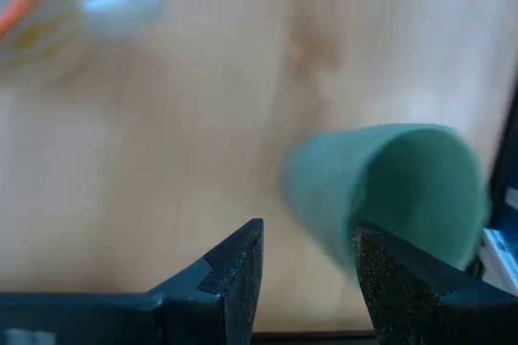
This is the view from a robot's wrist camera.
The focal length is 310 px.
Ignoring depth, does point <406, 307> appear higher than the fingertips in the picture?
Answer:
no
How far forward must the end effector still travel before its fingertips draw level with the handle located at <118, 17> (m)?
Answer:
0.094m
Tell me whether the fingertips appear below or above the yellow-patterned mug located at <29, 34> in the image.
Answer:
below
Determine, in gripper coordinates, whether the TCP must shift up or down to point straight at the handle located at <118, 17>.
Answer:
up
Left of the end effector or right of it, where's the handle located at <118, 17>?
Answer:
left
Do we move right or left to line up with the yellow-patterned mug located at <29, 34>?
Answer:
left
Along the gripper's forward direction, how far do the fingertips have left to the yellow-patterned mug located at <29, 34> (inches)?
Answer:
3.0in
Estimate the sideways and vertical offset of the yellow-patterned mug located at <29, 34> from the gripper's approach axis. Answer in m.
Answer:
left by 0.138m / up by 0.070m
